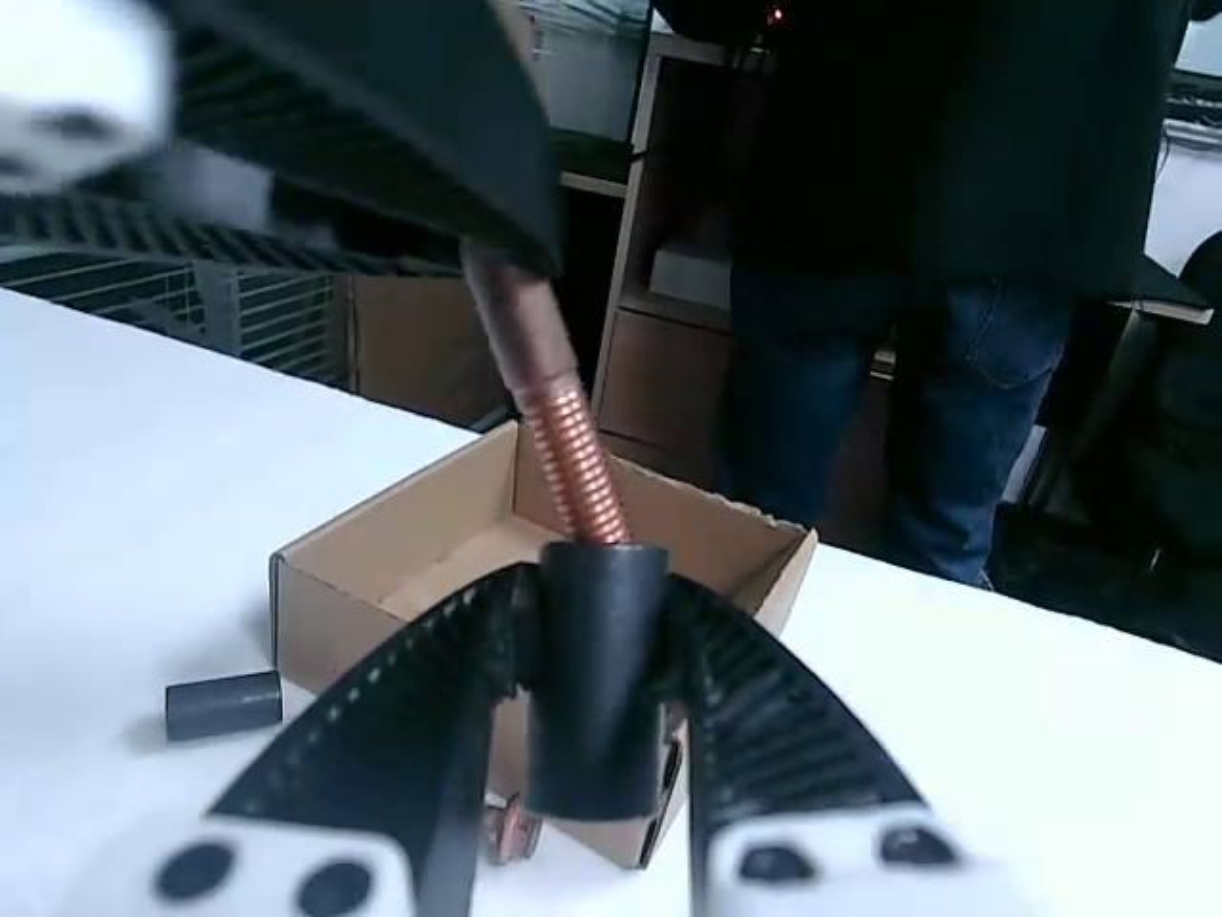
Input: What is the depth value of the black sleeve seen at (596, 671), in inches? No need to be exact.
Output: It's about 5 inches away.
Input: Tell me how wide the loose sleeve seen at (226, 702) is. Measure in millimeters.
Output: 18 millimeters or so.
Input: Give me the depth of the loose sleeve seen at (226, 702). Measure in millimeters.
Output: That's 278 millimeters.
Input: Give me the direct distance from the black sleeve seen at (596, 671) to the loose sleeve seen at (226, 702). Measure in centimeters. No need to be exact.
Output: I'd say 20 centimeters.
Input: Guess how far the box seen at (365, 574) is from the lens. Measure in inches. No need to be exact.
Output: 13 inches from the camera.
